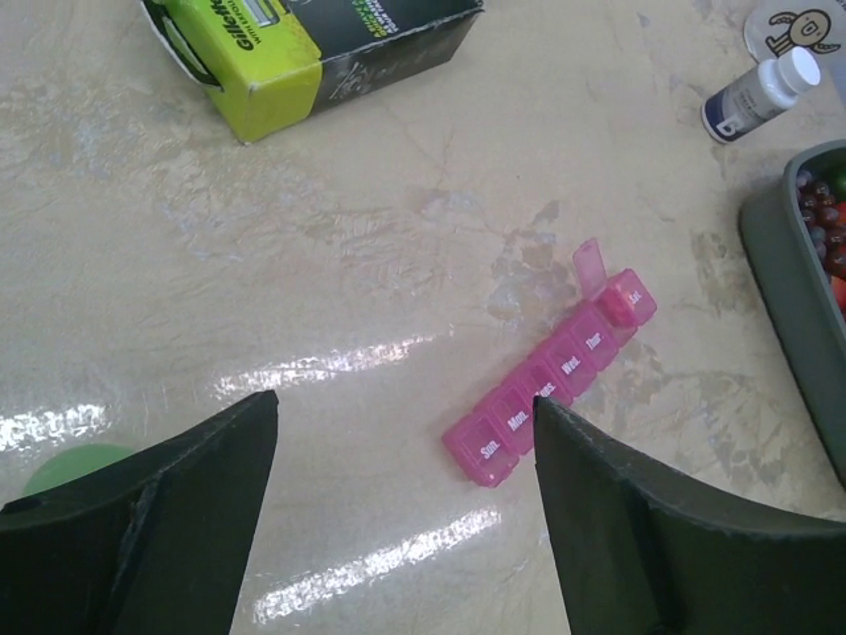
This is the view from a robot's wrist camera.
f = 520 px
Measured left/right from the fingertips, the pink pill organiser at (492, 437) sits 4.4 centimetres to the right.
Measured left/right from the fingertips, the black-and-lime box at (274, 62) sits 7.3 centimetres to the left.
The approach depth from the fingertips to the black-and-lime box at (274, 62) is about 20.0 centimetres.
